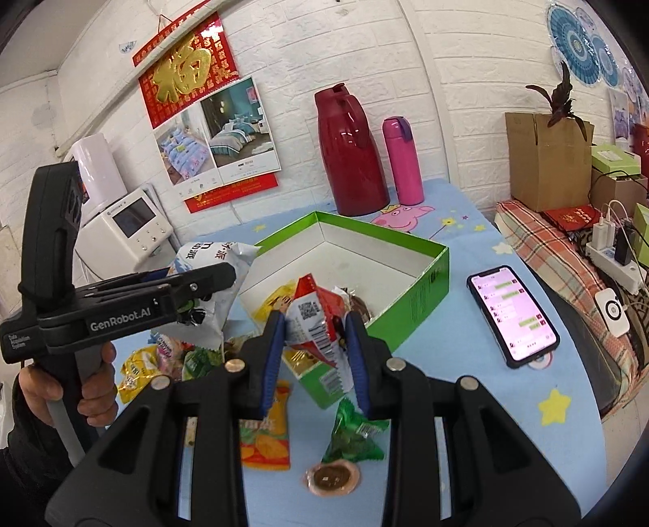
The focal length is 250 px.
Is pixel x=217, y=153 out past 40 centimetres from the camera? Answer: Yes
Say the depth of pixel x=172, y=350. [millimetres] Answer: Around 308 millimetres
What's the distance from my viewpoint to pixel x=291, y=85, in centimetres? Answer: Around 54.5 centimetres
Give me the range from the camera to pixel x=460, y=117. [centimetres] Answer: Around 50.2 centimetres
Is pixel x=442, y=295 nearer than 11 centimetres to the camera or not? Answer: No
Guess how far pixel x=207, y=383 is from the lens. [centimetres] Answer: Around 6.3 centimetres
